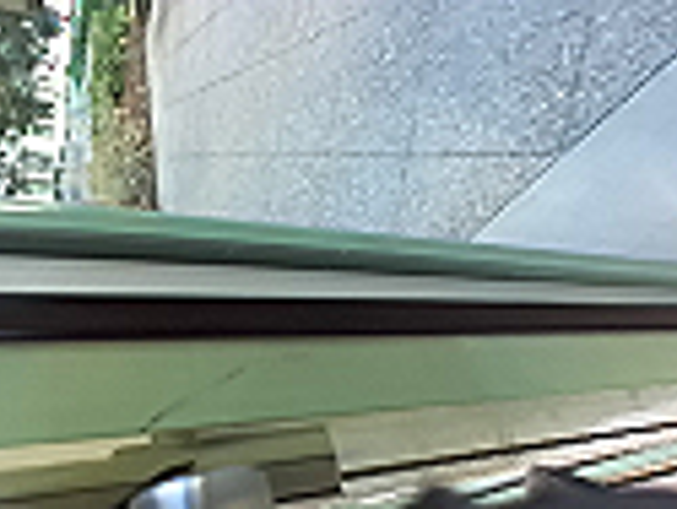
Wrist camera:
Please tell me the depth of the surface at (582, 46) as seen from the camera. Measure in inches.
43.4 inches
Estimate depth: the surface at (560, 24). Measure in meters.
1.145 meters
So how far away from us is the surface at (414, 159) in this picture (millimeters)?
1529 millimeters
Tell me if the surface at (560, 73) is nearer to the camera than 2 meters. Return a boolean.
true
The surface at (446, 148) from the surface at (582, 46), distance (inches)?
16.3 inches
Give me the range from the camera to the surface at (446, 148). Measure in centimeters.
142.3 centimeters
